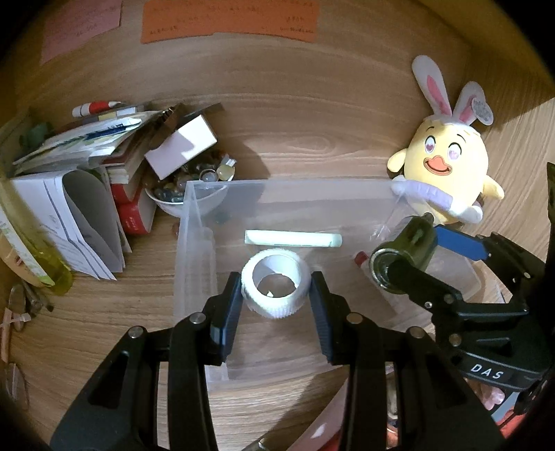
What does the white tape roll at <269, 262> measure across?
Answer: about 3.6cm
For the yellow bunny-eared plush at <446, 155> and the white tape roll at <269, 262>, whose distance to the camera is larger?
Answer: the yellow bunny-eared plush
